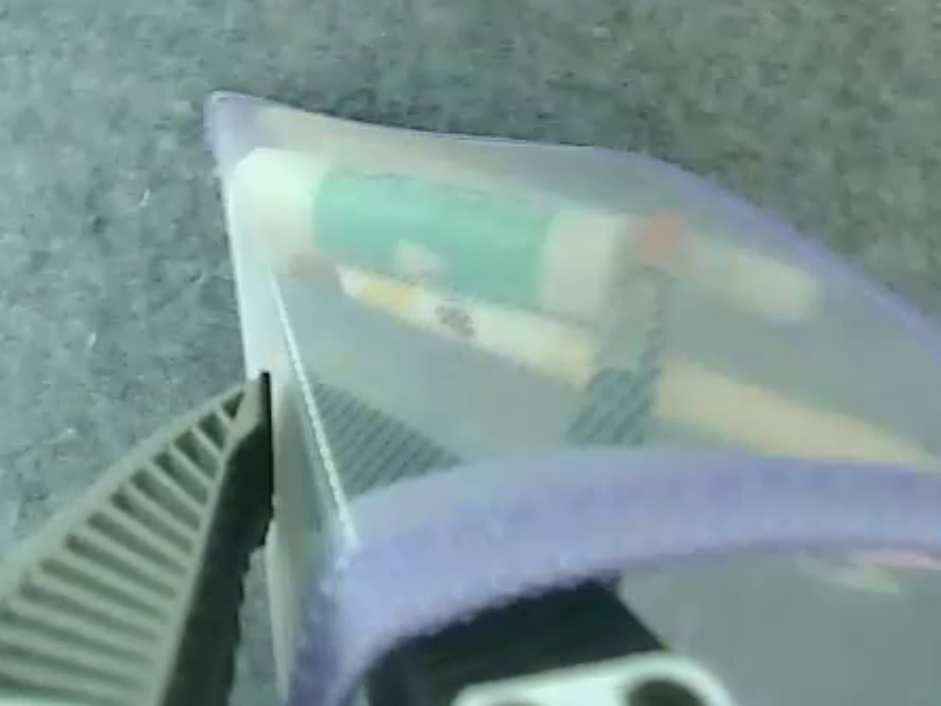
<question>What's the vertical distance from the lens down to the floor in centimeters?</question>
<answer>27.6 centimeters</answer>
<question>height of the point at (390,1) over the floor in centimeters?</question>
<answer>0.0 centimeters</answer>
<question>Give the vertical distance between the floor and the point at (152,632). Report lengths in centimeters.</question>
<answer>18.9 centimeters</answer>
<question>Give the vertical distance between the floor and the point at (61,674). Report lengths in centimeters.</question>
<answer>19.3 centimeters</answer>
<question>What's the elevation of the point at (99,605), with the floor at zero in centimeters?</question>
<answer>18.5 centimeters</answer>
